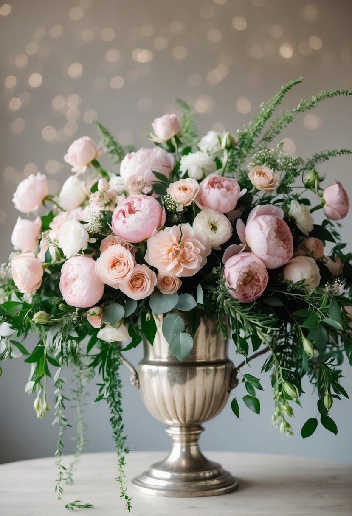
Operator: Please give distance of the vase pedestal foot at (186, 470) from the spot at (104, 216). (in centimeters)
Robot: 37.7 centimeters.
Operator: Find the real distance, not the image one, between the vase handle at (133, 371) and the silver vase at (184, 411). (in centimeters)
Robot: 10.6 centimeters.
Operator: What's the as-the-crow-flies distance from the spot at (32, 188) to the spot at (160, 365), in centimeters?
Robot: 33.1 centimeters.
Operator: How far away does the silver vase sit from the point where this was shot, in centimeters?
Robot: 118.6 centimeters.
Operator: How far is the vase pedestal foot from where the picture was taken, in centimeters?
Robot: 120.4 centimeters.
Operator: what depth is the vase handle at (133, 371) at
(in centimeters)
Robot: 124.1 centimeters.
